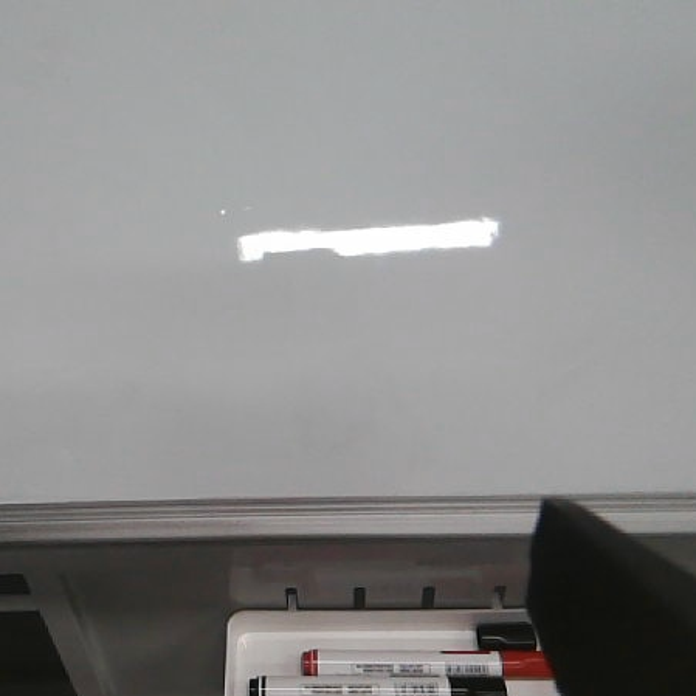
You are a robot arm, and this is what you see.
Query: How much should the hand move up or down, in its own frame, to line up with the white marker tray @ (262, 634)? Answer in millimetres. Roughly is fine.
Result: 244 millimeters down
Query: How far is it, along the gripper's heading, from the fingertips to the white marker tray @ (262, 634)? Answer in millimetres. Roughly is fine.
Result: 268 millimeters
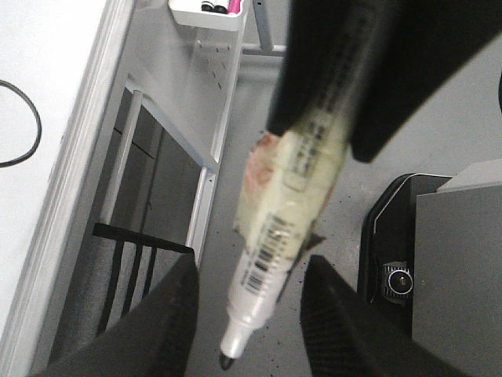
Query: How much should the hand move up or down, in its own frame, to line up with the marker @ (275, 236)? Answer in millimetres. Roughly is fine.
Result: 25 millimeters up
